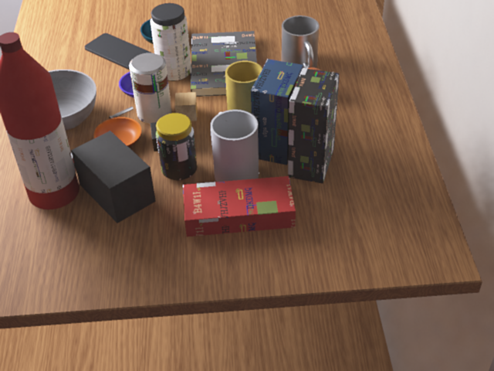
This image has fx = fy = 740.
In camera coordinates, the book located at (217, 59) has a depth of five feet.
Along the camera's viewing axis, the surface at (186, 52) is five feet out.
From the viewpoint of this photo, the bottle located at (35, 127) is four feet away.
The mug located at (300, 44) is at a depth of five feet.
